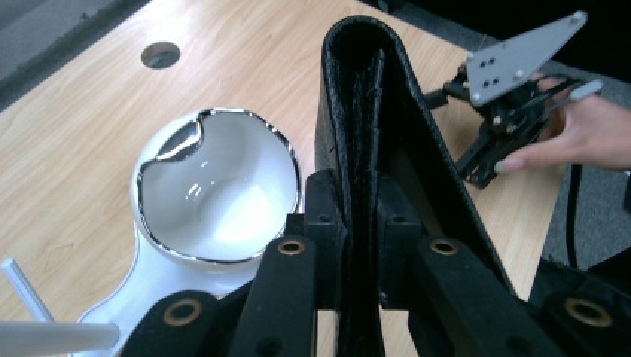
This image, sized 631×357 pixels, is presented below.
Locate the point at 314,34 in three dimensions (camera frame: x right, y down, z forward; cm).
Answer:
(-0.1, -20.2, 45.2)

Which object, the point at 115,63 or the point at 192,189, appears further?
the point at 115,63

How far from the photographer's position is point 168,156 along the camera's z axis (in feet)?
0.753

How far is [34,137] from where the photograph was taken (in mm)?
359

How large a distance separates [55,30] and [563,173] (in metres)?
1.602

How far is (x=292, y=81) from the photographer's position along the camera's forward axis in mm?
415

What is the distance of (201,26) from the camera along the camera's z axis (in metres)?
0.446

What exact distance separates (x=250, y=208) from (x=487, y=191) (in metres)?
0.260

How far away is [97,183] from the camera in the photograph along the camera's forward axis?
1.116ft

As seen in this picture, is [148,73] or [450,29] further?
[450,29]

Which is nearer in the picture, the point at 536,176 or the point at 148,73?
the point at 536,176

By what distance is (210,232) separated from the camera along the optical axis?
12.25 inches

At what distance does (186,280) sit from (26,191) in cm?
20.4

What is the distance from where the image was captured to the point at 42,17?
1.219 meters

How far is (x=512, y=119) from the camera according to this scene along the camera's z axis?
0.284 metres

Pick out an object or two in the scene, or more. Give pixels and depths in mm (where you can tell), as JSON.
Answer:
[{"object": "wallet", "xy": [372, 112]}, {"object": "glossy bowl", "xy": [216, 185], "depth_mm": 326}]

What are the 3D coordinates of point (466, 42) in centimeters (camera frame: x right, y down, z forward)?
(58.2, -52.7, 123.9)

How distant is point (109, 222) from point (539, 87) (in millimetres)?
426
